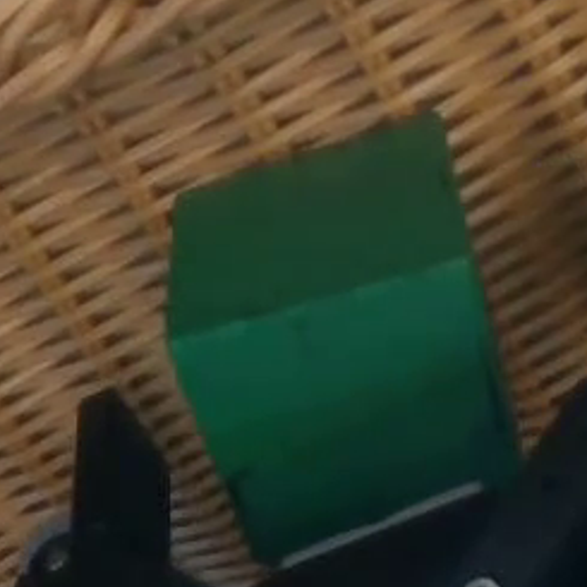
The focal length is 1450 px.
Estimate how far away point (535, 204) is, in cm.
27.1
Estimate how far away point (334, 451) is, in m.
0.238
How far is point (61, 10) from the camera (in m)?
0.197
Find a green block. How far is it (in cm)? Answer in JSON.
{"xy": [339, 358], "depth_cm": 22.6}
